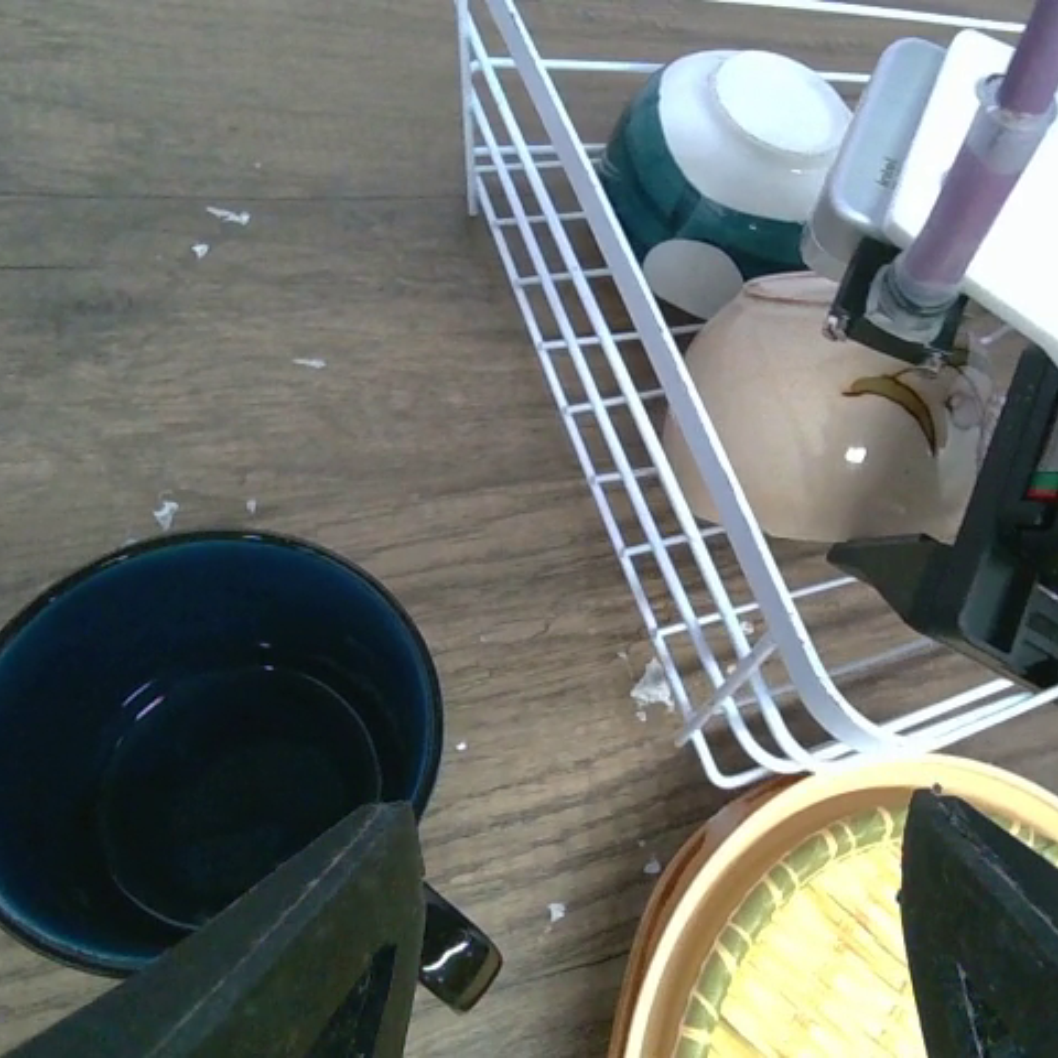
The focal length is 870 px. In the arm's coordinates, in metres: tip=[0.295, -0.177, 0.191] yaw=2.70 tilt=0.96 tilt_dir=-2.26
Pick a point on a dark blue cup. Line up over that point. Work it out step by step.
Dark blue cup: at (188, 752)
Going straight down, the gripper lands at: (500, 920)
Offset right in the picture ≈ -0.079 m
Offset up in the picture ≈ 0.046 m
Picture right, in the arm's axes = (cos(yaw), sin(yaw)) = (cos(2.70), sin(2.70)) = (-0.904, 0.427)
Picture up, in the arm's axes = (-sin(yaw), cos(yaw)) = (-0.427, -0.904)
Move = offset right * picture right + offset up * picture up = -0.079 * (-0.904, 0.427) + 0.046 * (-0.427, -0.904) = (0.052, -0.075) m
Goal = tip + move = (0.295, -0.177) + (0.052, -0.075) = (0.347, -0.252) m
Length of the move = sqrt(0.052^2 + (-0.075)^2) = 0.091 m
Lined up before the move (within 0.02 m)? 0.091 >= 0.02, so no
